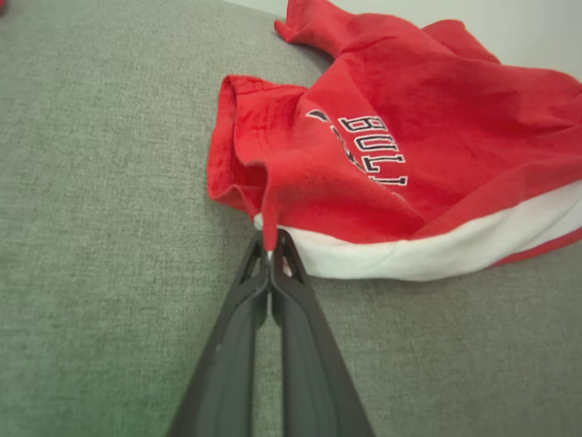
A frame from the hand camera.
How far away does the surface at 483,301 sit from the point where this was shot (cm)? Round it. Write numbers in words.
Fourteen centimetres.
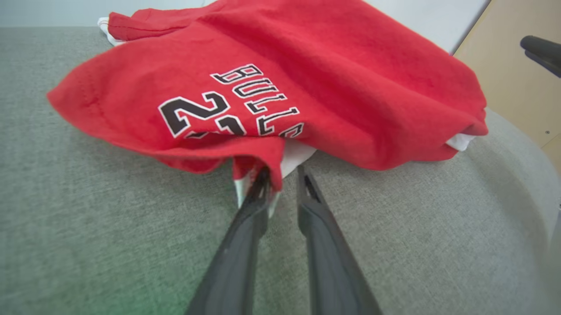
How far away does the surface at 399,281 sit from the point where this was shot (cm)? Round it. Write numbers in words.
Ten centimetres.
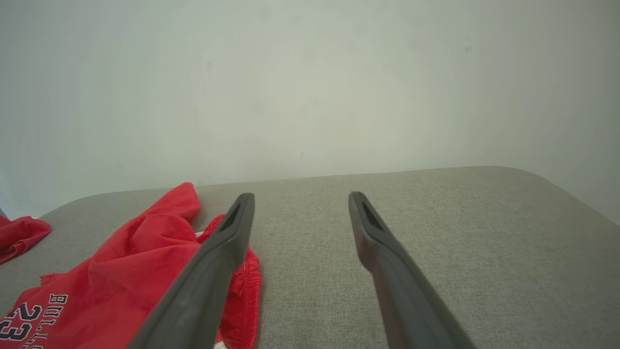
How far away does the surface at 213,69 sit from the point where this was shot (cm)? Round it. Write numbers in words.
Fifty-four centimetres.
